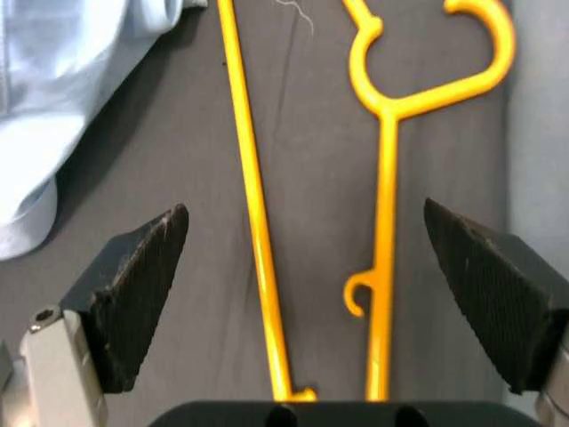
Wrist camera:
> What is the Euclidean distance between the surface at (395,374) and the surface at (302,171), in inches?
My estimate is 4.2 inches.
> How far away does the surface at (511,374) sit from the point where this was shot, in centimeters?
8.0 centimeters or so.
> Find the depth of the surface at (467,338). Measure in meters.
Depth: 0.160 meters.
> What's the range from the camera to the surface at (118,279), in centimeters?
I'd estimate 8.0 centimeters.
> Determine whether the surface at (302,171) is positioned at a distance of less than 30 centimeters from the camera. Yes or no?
Yes.
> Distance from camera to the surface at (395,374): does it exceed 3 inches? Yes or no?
Yes.
